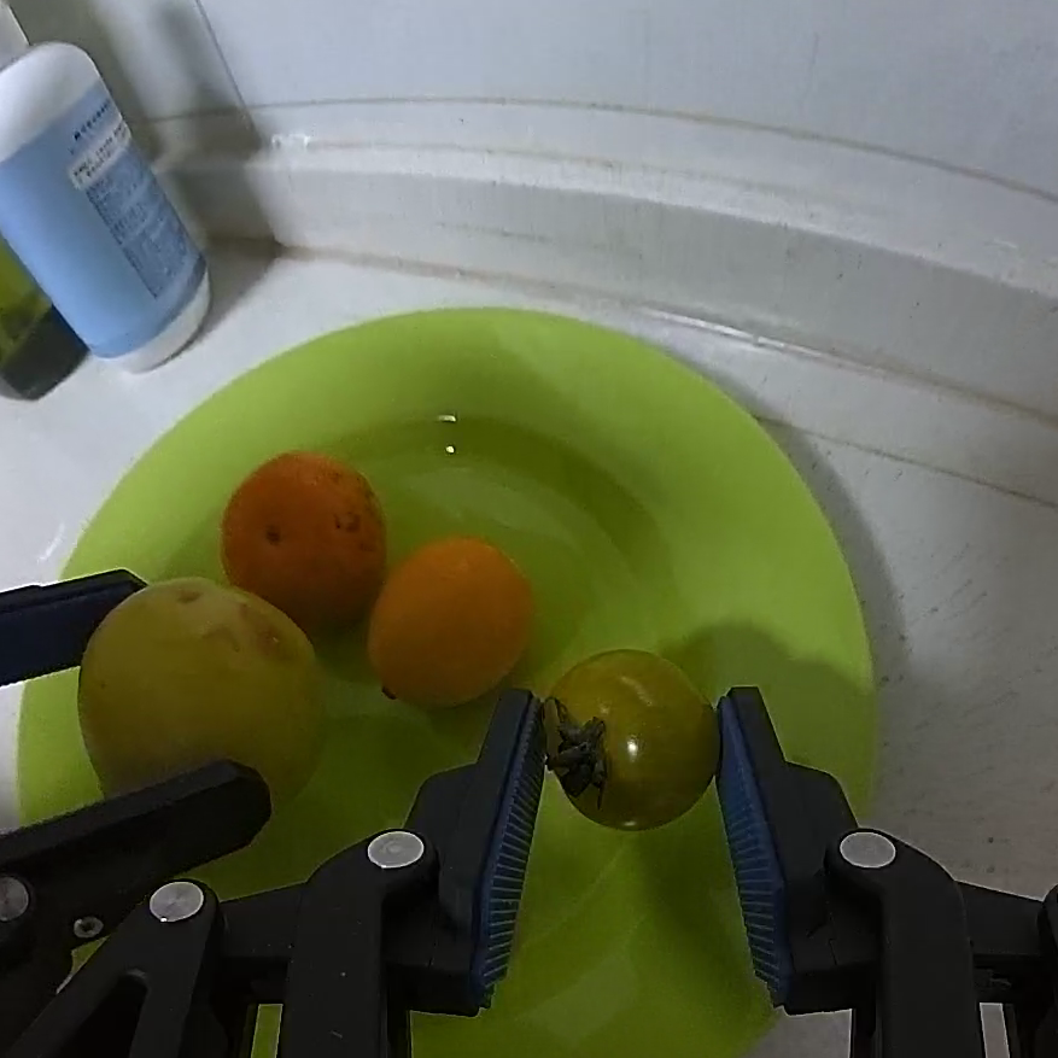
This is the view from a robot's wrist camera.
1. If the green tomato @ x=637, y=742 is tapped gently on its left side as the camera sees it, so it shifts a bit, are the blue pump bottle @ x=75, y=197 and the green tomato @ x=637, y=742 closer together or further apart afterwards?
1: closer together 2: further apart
2
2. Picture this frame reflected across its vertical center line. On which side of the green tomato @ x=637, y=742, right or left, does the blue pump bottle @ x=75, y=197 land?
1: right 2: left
1
